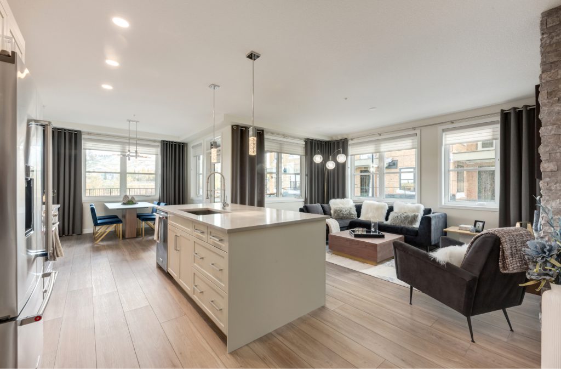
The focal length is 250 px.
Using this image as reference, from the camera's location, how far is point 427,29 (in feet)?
7.48

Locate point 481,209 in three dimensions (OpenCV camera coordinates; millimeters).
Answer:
(3723, 457, 4590)

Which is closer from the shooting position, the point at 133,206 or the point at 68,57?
the point at 68,57

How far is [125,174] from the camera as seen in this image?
21.9ft

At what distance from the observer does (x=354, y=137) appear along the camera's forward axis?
6.68 m

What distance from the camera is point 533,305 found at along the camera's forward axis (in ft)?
8.30

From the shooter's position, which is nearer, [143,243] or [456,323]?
[456,323]

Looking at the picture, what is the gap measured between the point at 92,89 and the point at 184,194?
4.14m

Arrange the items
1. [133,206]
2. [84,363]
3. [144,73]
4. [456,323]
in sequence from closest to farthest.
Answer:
[84,363] → [456,323] → [144,73] → [133,206]

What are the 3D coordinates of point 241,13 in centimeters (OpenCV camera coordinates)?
(-32, -143, 207)

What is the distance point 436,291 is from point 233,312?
1.72m

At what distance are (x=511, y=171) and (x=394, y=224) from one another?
2041 mm

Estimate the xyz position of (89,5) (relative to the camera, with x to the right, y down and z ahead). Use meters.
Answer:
(-1.53, -1.43, 1.98)

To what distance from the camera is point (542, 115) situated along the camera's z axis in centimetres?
204

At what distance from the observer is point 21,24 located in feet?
7.16

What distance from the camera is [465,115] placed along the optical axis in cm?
474

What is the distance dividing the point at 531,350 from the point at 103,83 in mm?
5318

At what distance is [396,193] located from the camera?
5992 millimetres

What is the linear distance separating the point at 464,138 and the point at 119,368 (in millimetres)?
6077

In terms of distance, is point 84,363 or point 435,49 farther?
point 435,49

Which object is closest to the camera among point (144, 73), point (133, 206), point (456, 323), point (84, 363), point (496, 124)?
point (84, 363)

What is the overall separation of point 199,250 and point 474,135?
5308mm

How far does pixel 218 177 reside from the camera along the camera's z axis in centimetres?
626
